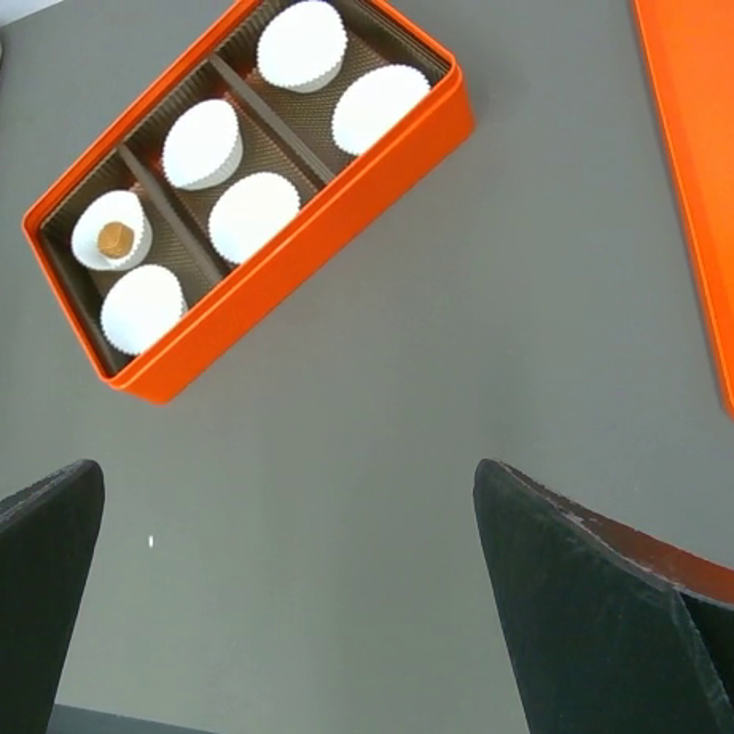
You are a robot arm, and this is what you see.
Is the box @ (303, 263) less than 400 millimetres from the gripper's fingertips? yes
Is the lid @ (731, 191) less than 800 millimetres from the gripper's fingertips? yes
